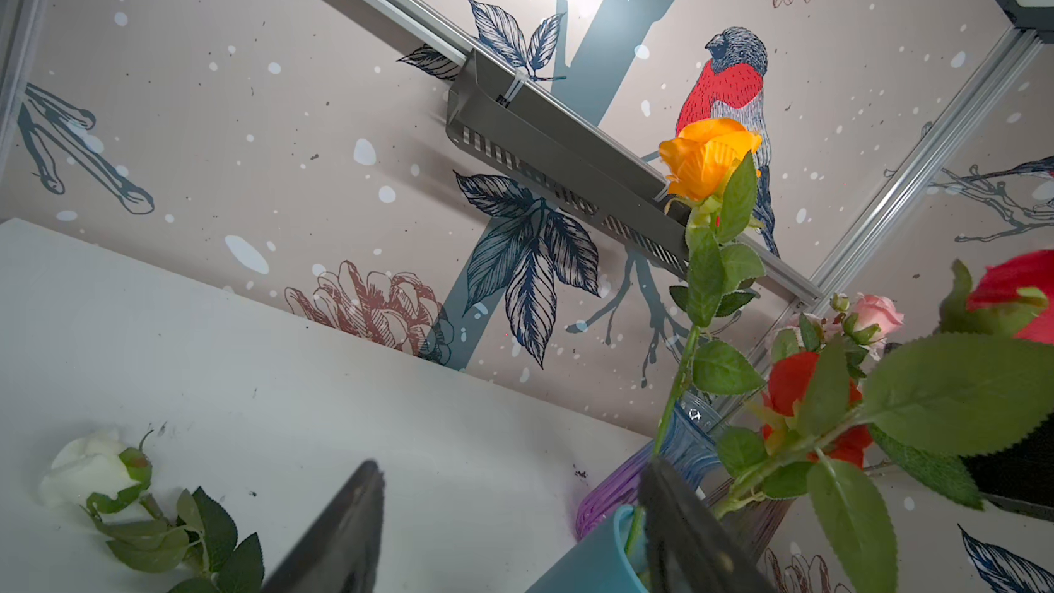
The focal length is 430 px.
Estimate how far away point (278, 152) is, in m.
0.542
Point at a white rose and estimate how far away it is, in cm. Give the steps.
Location: (86, 468)
Edges: (74, 440), (90, 494)
Span in the image = √((90 − 74)² + (494 − 440)²) = 56 px
Real span ≈ 3.9 cm
Depth = focal length × real span / span in the image = 430 × 3.9 / 56 = 29.9 cm
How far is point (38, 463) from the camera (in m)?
0.316
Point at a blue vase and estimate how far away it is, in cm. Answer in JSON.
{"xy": [591, 588], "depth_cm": 25.4}
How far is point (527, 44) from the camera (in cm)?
57.4
